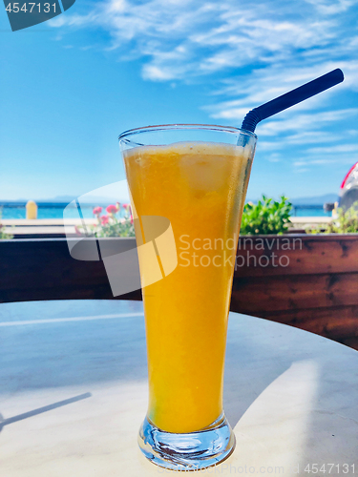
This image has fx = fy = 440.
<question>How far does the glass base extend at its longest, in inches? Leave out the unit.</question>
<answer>1.9</answer>
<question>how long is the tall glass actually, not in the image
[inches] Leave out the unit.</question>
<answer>7.2</answer>
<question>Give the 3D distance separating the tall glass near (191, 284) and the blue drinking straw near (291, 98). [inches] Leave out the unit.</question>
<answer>5.3</answer>
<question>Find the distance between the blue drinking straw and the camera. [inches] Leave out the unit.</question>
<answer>10.8</answer>
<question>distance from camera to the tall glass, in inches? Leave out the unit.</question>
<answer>9.2</answer>
